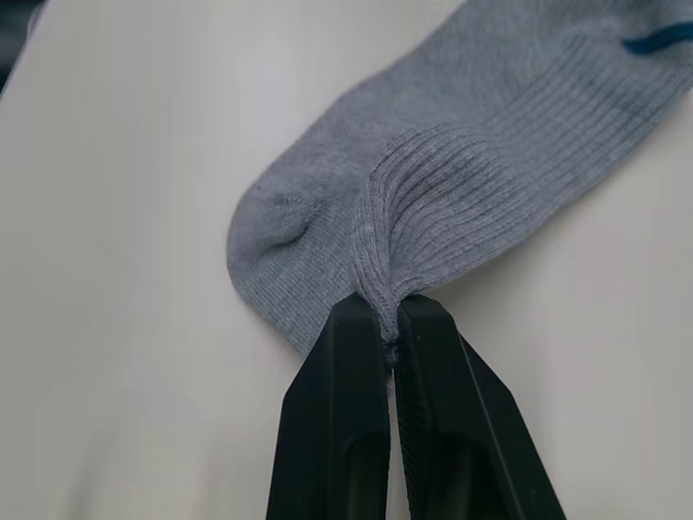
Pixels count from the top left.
the spot at pixel (472,362) distance from lens: 70 millimeters
greater camera distance (the spot at pixel (566,22), the spot at pixel (388,239)): the spot at pixel (566,22)
camera range to the spot at pixel (271,276): 115 millimeters
the spot at pixel (453,351) vs the spot at pixel (310,189) nearer: the spot at pixel (453,351)
point-to-point distance the spot at pixel (566,22)–the spot at pixel (453,351): 123 millimeters
range to the spot at pixel (467,239): 98 millimeters
the spot at pixel (388,239) distance from the spot at pixel (271,276): 37 millimeters
the spot at pixel (472,362) → the spot at pixel (310,189) length: 66 millimeters
